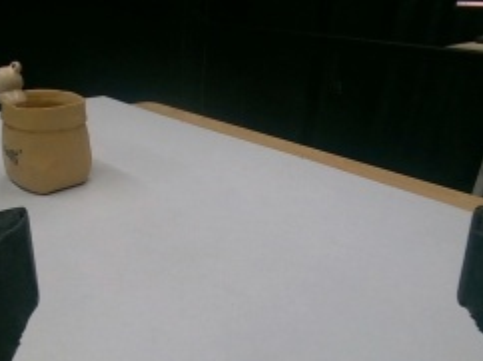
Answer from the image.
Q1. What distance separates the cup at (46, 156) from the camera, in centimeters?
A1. Approx. 36.5 centimeters

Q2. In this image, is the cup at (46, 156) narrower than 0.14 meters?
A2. Yep

